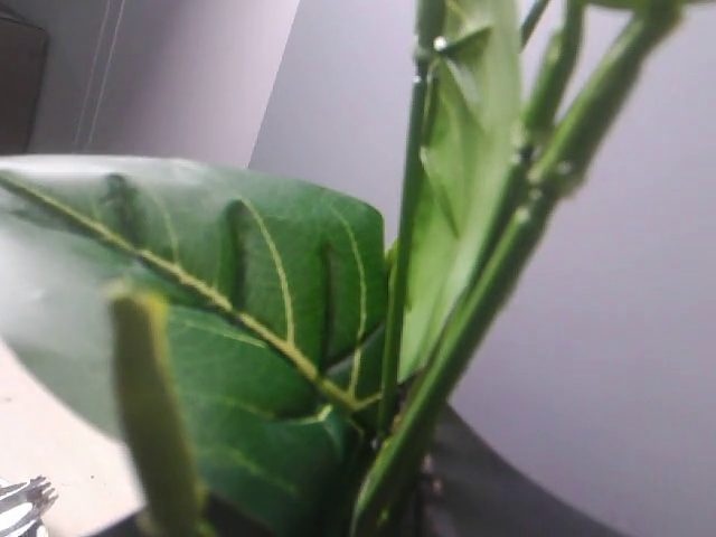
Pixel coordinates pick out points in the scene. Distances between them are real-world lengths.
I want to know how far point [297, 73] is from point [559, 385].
About 2.1 ft.
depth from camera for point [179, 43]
Approximately 4.1 ft.
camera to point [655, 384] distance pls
Close to 2.1 ft.
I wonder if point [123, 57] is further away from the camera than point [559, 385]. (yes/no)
Yes.
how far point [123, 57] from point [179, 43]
Looks like 0.7 ft.
